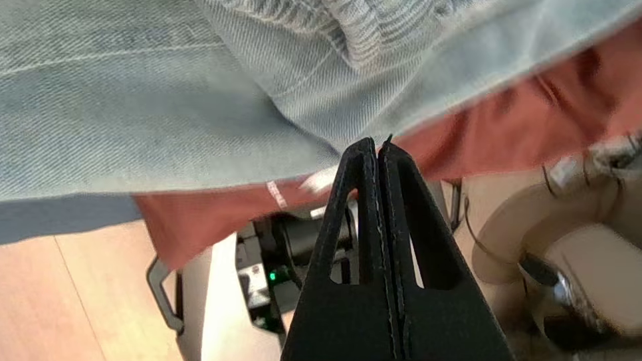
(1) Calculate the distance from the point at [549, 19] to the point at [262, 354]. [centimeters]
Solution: 77.8 cm
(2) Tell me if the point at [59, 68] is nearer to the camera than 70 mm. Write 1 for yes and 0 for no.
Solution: 0
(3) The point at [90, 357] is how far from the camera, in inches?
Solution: 40.5 in
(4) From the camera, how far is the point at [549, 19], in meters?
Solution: 0.224 m
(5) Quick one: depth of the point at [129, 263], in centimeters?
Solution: 98.2 cm
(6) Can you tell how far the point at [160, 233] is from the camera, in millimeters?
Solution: 280 mm
